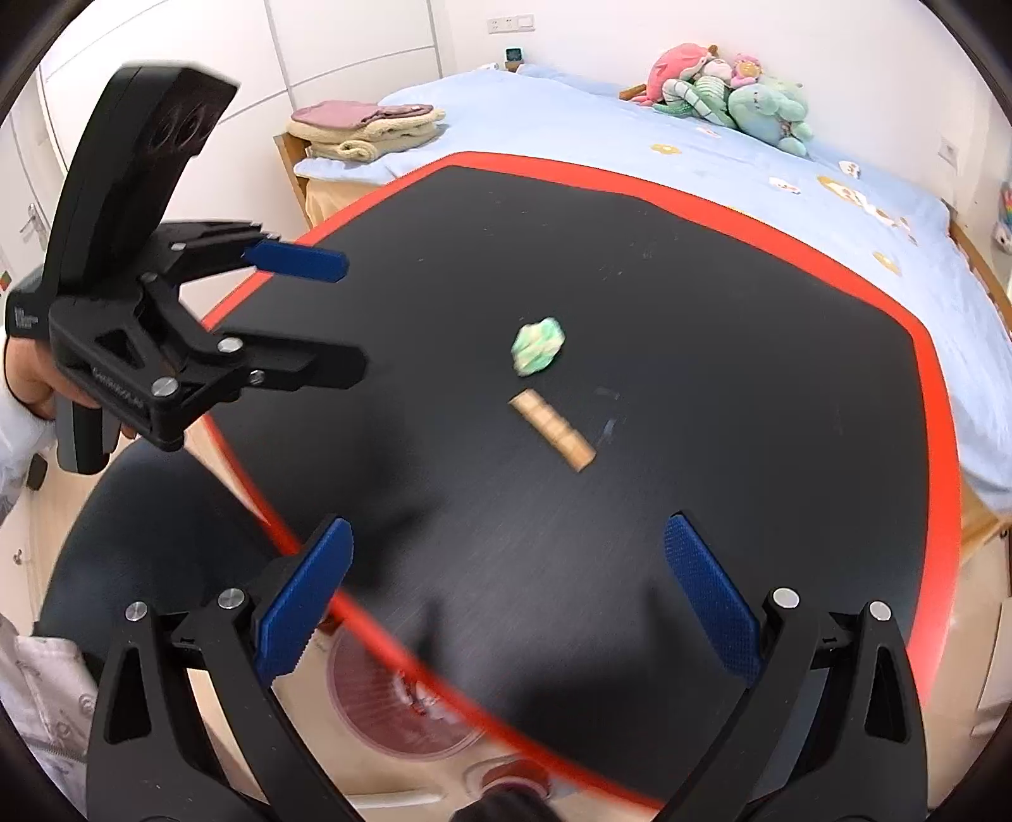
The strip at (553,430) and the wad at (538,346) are 2.2 in apart.
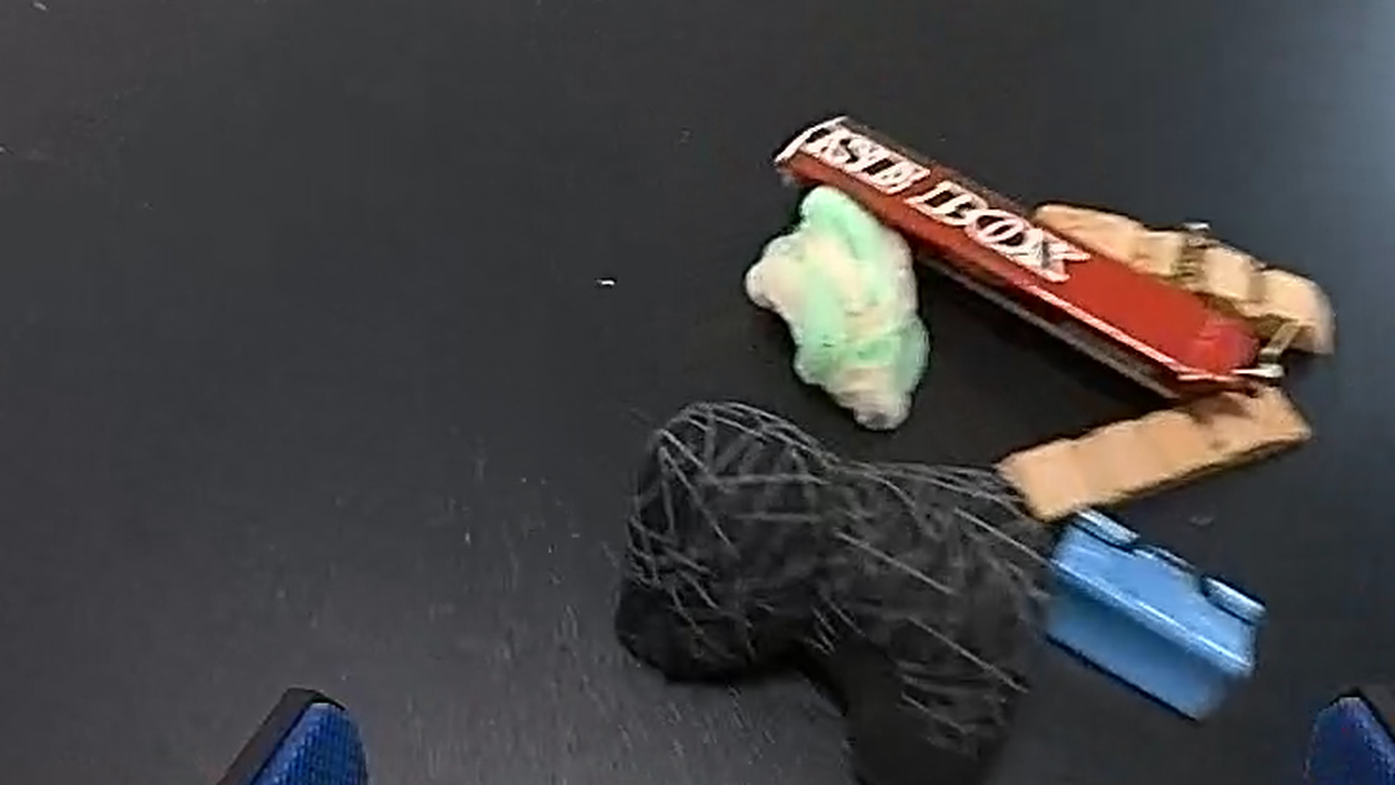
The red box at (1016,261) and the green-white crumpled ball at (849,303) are 1.2 in apart.
